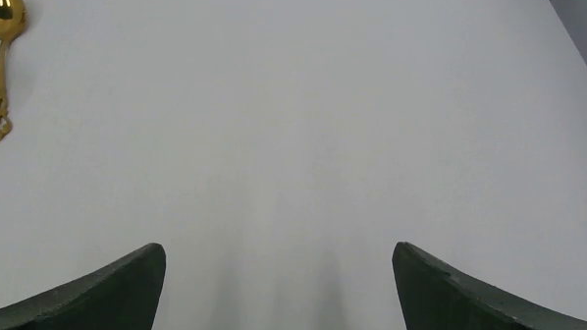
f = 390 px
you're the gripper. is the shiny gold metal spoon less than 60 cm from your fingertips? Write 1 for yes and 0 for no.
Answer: 1
